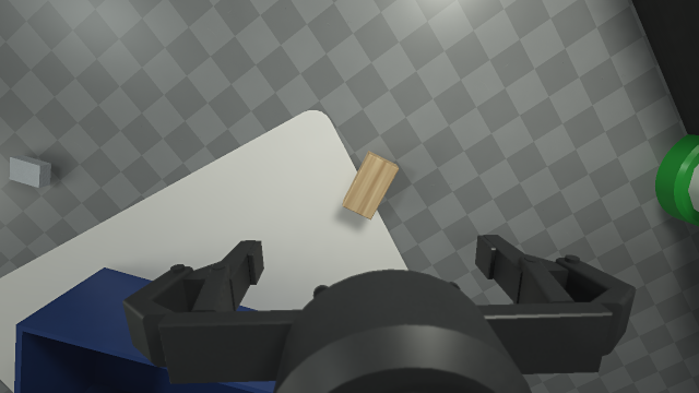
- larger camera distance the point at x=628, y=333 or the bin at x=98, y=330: point at x=628, y=333
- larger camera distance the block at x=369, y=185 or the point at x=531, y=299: block at x=369, y=185
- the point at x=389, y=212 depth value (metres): 0.309
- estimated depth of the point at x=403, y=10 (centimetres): 26.2
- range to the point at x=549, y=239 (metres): 0.313
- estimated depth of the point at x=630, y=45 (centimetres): 26.5
